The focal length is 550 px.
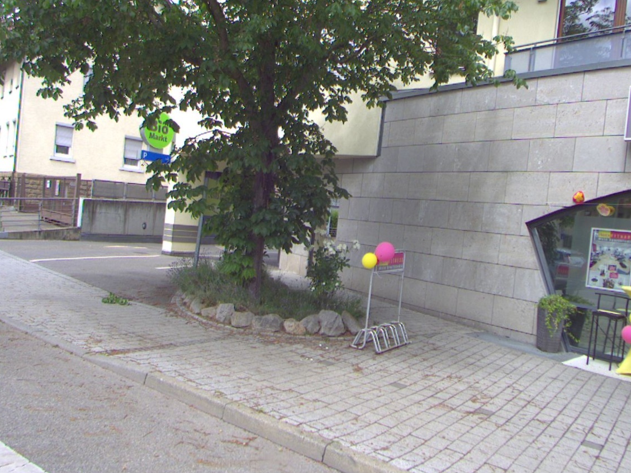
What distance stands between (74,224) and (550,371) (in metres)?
14.4

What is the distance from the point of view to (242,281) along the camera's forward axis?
8448mm

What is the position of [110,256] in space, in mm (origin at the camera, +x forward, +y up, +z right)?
(13967, -479, -5169)

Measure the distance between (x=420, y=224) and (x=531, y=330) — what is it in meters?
2.96

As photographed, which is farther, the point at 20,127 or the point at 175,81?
the point at 20,127

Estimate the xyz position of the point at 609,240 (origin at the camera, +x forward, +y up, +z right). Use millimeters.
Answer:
(8214, -61, 4393)

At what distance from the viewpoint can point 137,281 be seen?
35.2ft

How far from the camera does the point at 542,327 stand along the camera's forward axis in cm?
832

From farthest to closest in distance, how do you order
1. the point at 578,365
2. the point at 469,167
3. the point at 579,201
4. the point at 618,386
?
the point at 469,167
the point at 579,201
the point at 578,365
the point at 618,386

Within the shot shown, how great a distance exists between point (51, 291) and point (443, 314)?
22.1ft

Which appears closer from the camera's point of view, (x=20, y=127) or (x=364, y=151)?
(x=364, y=151)

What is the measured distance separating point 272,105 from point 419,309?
5.04 meters

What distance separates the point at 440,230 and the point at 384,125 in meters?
2.73

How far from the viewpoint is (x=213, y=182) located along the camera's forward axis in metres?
9.95

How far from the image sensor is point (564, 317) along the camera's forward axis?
8090mm

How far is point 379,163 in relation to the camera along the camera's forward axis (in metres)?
11.9

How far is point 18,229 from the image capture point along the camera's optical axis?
16948mm

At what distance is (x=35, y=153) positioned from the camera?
1012 inches

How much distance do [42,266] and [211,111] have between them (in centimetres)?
530

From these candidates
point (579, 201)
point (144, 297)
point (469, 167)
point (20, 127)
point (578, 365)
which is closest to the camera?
point (578, 365)

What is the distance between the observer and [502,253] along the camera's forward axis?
931 cm

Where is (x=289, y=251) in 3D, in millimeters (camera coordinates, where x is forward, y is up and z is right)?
(7919, -207, -372)
